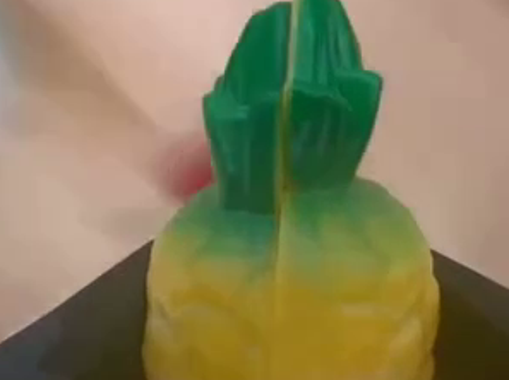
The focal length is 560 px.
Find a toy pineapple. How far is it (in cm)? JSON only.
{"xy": [293, 296], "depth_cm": 7.0}
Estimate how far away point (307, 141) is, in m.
0.079
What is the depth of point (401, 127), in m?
0.189
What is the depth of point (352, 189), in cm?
8.4
